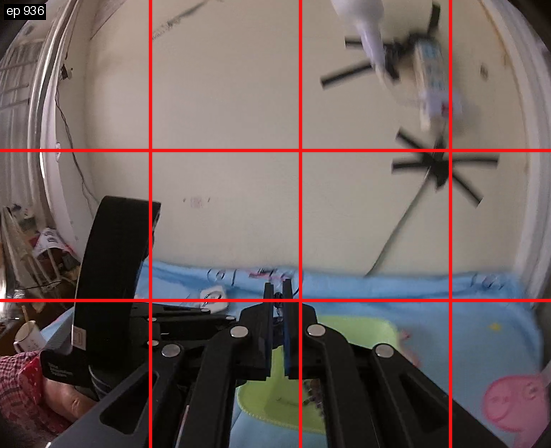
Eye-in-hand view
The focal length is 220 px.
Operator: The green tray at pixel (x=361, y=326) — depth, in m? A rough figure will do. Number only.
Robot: 0.27
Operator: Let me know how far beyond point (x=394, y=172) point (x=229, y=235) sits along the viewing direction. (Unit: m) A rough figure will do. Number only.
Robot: 0.16
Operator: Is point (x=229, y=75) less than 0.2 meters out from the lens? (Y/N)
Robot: N
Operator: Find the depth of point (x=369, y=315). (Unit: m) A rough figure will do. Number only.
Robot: 0.34
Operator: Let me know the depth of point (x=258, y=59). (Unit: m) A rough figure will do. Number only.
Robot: 0.33
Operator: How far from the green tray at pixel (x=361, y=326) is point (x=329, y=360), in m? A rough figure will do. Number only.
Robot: 0.25
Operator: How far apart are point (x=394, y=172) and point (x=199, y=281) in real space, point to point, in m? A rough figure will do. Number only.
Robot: 0.49
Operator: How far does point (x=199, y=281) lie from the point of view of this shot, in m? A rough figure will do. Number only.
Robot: 0.51
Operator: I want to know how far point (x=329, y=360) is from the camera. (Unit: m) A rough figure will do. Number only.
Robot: 0.06
